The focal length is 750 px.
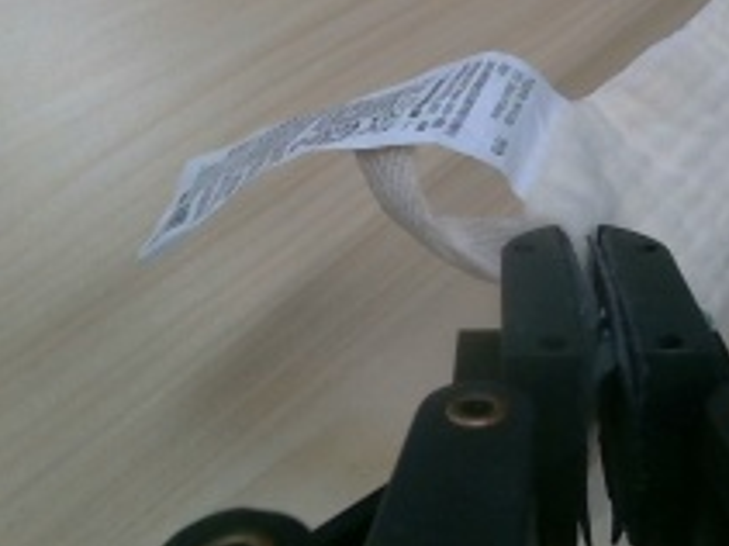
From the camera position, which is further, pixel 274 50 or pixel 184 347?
pixel 274 50

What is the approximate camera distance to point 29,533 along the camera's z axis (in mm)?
173

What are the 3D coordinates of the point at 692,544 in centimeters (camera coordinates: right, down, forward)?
(3.3, 2.8, 7.3)

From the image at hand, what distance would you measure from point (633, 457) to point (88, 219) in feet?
0.596

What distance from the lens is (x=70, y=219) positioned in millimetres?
222

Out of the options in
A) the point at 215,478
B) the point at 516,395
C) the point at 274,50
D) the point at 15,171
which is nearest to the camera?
the point at 516,395

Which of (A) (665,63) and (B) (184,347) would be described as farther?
(B) (184,347)

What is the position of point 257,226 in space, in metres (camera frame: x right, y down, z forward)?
(-0.029, -0.013, 0.218)

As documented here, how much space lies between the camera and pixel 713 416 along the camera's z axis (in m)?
0.065

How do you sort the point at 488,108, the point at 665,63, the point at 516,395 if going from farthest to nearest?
the point at 665,63 > the point at 488,108 > the point at 516,395

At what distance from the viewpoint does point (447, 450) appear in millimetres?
66

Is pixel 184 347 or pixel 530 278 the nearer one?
pixel 530 278

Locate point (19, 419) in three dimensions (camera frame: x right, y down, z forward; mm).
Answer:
(-76, 33, 188)

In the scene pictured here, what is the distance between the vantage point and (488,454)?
65 mm

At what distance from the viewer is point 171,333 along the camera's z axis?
200 millimetres

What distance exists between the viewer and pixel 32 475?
0.180 meters

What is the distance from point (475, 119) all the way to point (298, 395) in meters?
0.101

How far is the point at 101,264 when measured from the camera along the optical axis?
0.697 feet

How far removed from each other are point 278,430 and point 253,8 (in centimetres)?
16.1

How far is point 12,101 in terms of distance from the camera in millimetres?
249

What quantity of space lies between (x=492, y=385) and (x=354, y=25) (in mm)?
220

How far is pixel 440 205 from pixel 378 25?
86mm

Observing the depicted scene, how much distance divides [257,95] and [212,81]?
16 mm
